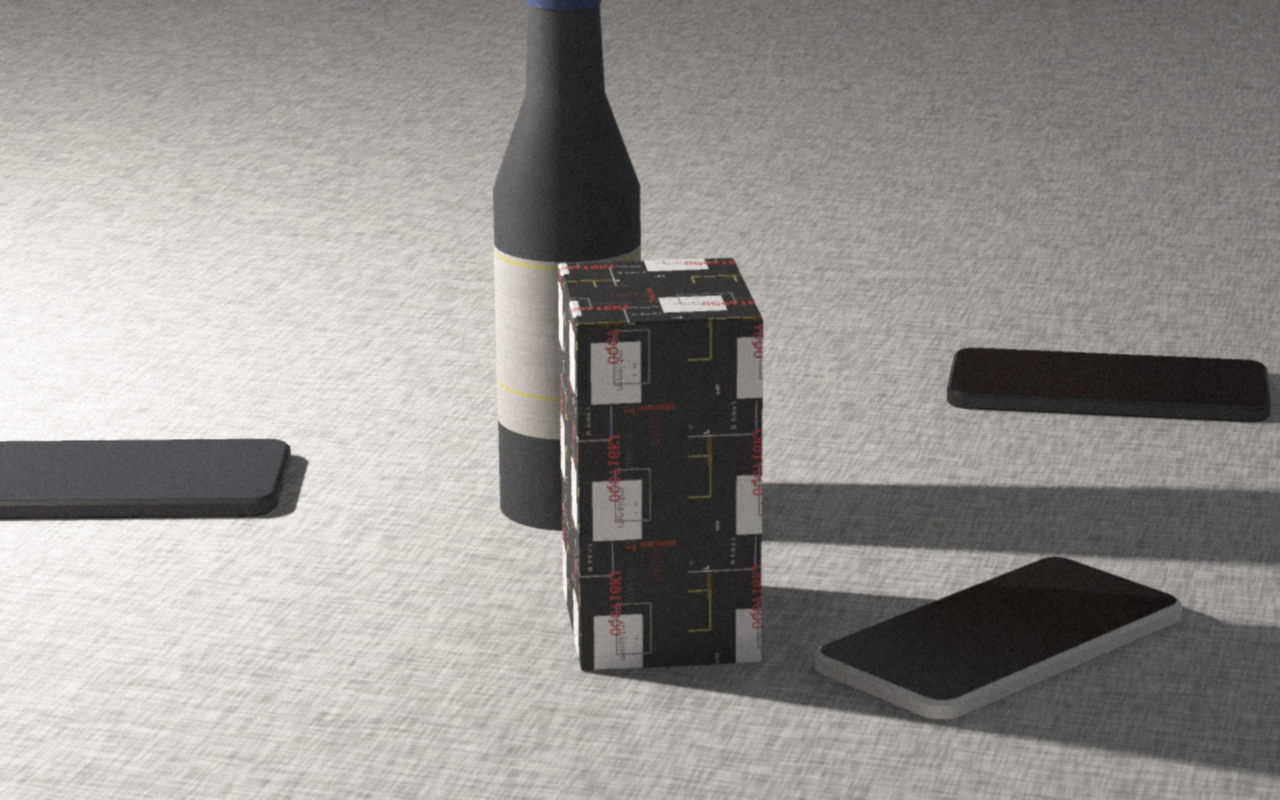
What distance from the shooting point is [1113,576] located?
1162 millimetres

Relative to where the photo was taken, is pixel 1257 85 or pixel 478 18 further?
pixel 478 18

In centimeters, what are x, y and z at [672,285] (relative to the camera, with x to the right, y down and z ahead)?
(1.2, -4.2, 110.1)

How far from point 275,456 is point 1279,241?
620mm

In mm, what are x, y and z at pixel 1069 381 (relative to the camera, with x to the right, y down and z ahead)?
(198, -9, 1386)

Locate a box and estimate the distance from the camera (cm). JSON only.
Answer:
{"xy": [661, 462], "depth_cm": 107.7}

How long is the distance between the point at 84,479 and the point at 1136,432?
46.4 cm

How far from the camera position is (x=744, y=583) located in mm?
1095

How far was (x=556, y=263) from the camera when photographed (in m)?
1.197

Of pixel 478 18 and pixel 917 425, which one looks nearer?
pixel 917 425

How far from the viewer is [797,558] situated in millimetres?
1204

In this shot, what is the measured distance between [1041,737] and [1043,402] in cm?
34.5

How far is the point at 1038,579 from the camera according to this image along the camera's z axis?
116.0 centimetres

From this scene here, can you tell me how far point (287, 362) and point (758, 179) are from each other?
1.367ft

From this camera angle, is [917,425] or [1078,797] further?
[917,425]

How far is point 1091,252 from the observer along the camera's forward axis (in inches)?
63.70

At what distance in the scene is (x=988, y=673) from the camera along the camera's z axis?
42.38 inches

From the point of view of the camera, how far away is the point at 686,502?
1.083 m
